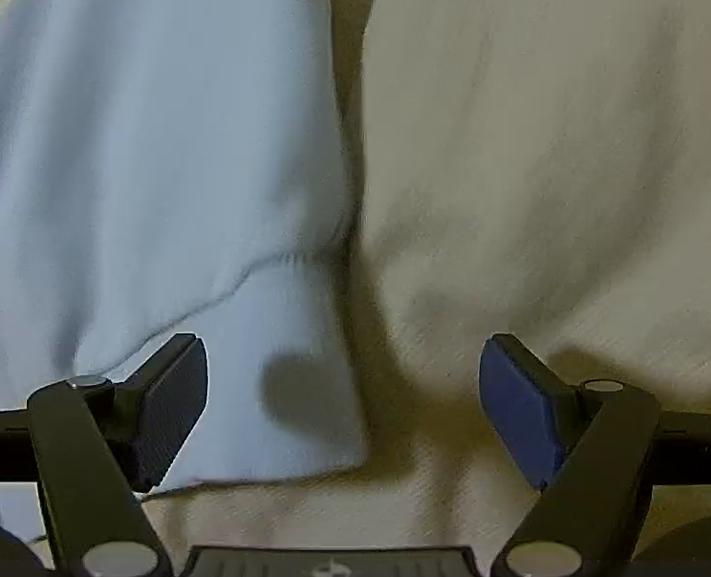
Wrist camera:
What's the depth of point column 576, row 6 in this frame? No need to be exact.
I'd estimate 17 centimeters.

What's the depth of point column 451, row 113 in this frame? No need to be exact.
I'd estimate 20 centimeters.

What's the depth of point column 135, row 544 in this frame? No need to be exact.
I'd estimate 6 centimeters.

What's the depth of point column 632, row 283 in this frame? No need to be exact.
I'd estimate 17 centimeters.

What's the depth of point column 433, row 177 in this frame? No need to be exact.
I'd estimate 20 centimeters.

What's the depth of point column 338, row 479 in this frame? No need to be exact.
I'd estimate 24 centimeters.

